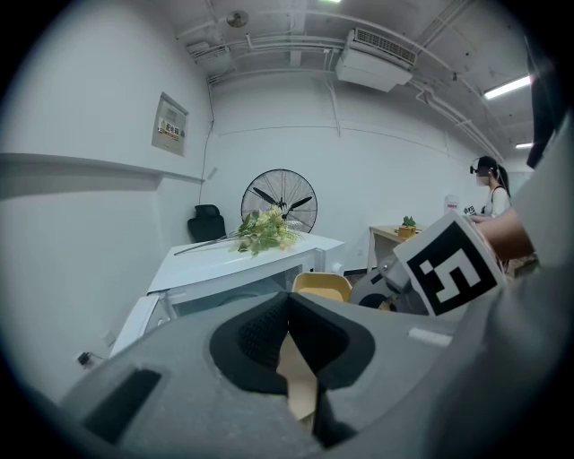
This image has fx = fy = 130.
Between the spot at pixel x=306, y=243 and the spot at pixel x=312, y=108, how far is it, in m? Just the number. 2.056
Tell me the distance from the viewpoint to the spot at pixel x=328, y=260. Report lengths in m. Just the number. 0.331
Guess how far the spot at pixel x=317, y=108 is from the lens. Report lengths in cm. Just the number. 151.5
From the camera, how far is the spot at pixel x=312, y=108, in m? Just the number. 1.516
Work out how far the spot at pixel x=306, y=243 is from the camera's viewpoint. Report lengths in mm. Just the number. 373
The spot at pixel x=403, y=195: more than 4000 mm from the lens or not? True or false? false
